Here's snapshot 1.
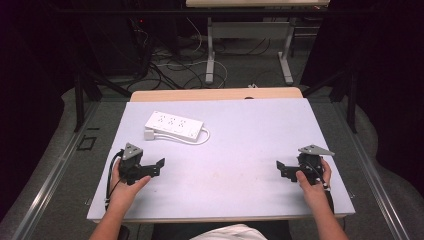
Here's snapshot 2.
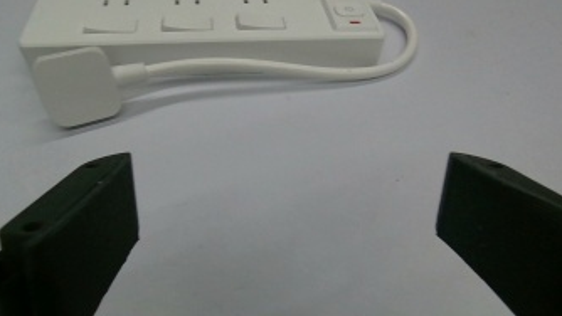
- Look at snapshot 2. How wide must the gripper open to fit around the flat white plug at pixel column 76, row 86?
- approx. 1.4 inches
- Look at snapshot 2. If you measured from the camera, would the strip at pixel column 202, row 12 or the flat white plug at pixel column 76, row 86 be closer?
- the flat white plug
